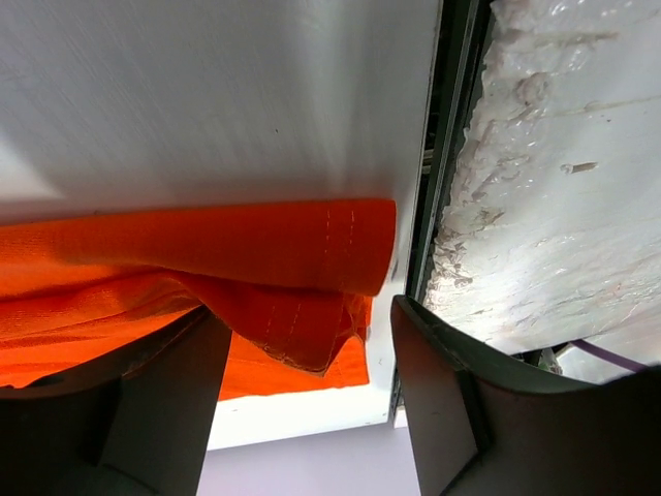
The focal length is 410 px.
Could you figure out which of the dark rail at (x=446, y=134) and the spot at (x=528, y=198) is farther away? The spot at (x=528, y=198)
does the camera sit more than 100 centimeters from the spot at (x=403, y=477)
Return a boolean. False
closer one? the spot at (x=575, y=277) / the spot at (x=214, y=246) The spot at (x=214, y=246)
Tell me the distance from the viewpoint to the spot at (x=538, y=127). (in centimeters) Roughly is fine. 9 centimeters
